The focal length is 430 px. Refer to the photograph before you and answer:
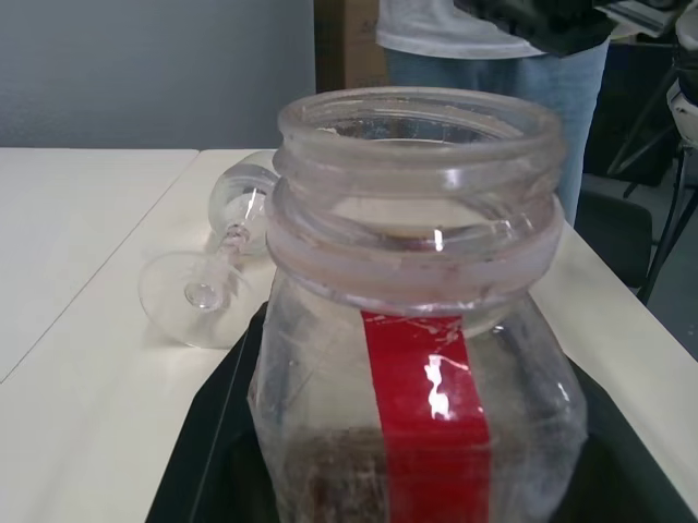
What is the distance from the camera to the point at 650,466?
62 mm

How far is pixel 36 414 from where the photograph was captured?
221 millimetres

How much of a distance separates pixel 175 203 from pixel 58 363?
0.220 metres

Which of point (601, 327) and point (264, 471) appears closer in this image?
point (264, 471)

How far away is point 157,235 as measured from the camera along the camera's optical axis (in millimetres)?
377

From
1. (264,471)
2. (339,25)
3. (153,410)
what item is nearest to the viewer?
(264,471)

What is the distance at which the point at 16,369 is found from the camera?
0.808 feet

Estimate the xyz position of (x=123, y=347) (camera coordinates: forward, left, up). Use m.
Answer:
(0.262, 0.139, -0.052)

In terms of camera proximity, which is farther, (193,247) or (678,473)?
(193,247)

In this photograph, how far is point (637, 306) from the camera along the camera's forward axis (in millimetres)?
313

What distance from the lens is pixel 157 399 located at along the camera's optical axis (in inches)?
9.09

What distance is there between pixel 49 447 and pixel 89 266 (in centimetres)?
16.6

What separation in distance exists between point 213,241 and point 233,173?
0.261ft

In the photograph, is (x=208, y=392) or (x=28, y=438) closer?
(x=208, y=392)

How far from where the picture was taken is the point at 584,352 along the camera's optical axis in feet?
0.892

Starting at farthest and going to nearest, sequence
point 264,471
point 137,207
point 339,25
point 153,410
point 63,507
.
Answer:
point 339,25 → point 137,207 → point 153,410 → point 63,507 → point 264,471

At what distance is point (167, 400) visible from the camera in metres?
0.230

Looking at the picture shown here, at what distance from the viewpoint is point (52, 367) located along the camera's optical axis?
0.814 ft

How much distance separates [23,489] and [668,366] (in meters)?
0.351

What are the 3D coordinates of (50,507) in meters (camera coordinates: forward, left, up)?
(0.182, 0.129, -0.105)

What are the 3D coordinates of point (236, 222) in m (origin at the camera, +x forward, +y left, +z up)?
(0.311, 0.083, 0.029)

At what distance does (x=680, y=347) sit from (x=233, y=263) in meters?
0.306
